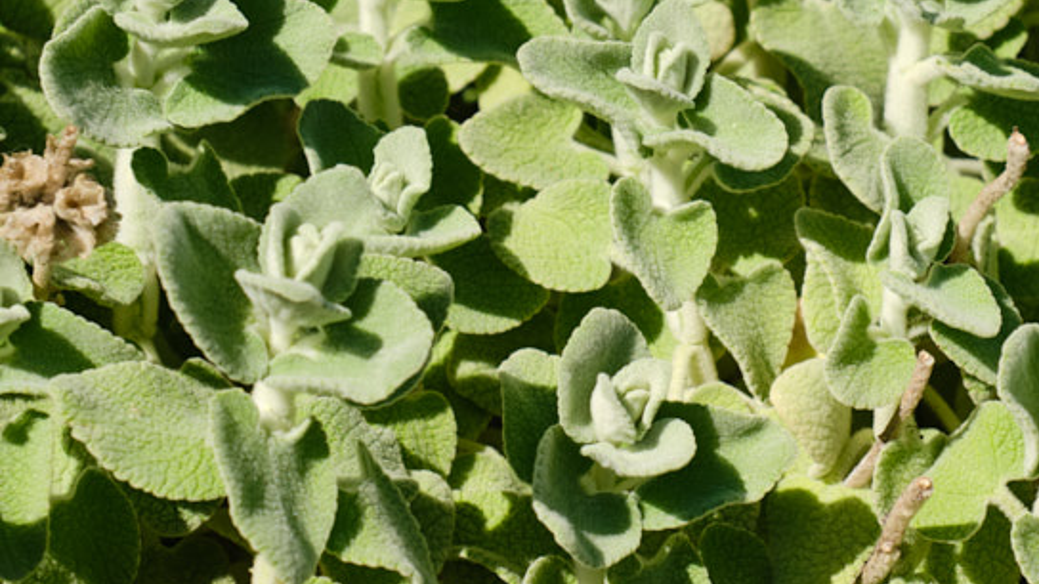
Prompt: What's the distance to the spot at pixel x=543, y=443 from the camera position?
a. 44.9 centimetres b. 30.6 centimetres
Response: a. 44.9 centimetres

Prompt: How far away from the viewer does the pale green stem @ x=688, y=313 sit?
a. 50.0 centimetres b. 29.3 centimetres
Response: a. 50.0 centimetres

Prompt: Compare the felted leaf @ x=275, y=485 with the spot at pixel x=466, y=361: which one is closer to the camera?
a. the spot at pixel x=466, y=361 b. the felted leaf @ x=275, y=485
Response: b. the felted leaf @ x=275, y=485

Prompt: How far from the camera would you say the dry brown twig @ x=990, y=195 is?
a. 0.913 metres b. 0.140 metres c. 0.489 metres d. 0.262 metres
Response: c. 0.489 metres

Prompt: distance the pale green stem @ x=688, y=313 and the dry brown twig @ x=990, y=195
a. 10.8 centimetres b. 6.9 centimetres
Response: b. 6.9 centimetres

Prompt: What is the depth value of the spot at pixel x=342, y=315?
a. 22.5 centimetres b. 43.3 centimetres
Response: b. 43.3 centimetres

